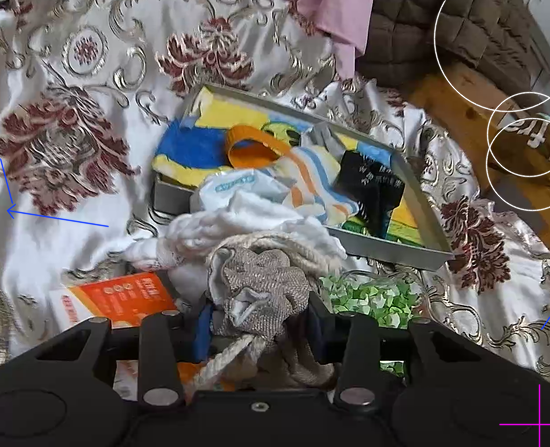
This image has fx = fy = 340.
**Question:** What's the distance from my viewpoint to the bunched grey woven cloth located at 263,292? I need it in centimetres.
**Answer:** 13.0 cm

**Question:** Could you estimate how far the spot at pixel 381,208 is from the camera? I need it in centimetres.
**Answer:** 38.6 cm

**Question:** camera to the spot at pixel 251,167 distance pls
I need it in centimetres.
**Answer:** 39.9 cm

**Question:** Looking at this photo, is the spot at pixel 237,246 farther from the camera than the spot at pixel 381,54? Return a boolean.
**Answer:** False

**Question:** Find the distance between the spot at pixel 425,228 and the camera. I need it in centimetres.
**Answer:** 43.8 cm

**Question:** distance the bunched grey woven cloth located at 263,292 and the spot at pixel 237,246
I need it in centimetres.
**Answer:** 2.5 cm

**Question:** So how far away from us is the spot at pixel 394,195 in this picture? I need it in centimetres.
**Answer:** 37.5 cm

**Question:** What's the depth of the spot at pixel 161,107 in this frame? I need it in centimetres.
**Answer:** 42.8 cm

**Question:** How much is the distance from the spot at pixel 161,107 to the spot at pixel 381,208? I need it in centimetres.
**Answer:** 32.1 cm

